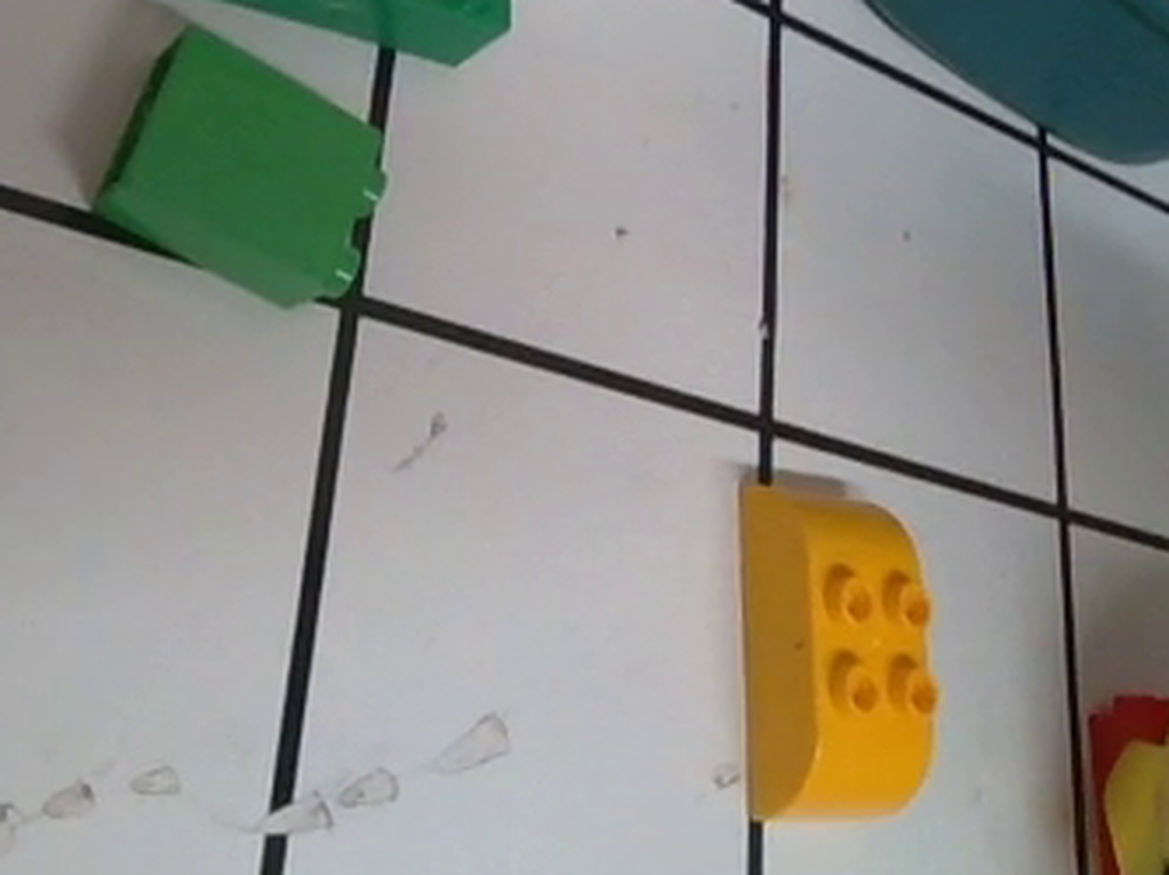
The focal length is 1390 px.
- Direction check: does moving the red lego at (x=1125, y=719) to the orange lego at (x=838, y=610) mean going left or right in the image?
A) right
B) left
- B
- Is the orange lego at (x=838, y=610) too big across to fit between gripper fingers set to 80 millimeters?
A) No
B) Yes
- A
